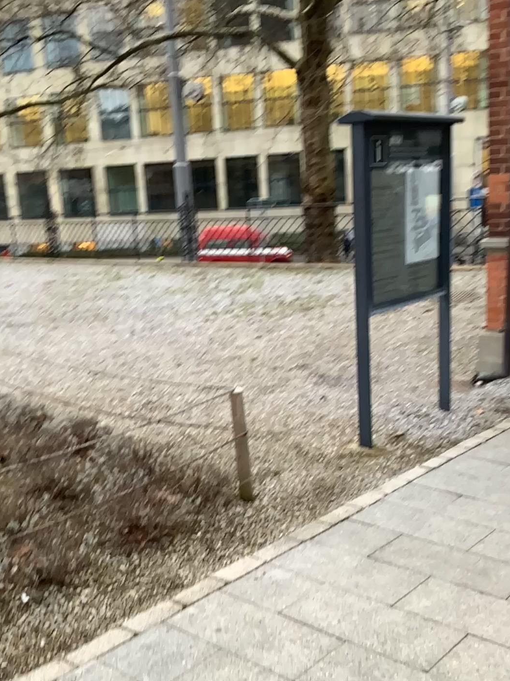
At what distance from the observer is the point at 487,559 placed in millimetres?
3148

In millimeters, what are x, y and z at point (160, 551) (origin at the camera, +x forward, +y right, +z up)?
(3367, -417, -926)

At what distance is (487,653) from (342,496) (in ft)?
4.96

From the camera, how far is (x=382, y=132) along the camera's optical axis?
4768mm

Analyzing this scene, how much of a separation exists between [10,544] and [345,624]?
1413mm

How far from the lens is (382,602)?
9.26 feet

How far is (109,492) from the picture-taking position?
140 inches

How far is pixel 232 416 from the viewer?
4.06 m

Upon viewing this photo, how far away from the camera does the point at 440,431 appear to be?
4934mm

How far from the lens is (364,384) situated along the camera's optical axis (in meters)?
4.66

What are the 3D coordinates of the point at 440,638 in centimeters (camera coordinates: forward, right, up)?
(257, 62, -100)

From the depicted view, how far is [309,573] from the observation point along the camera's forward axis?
10.1ft

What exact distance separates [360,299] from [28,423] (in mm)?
2076

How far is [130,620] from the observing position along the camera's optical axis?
2765 millimetres

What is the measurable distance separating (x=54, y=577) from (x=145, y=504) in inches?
22.6

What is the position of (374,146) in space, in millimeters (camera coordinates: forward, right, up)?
(4787, 732, 1180)
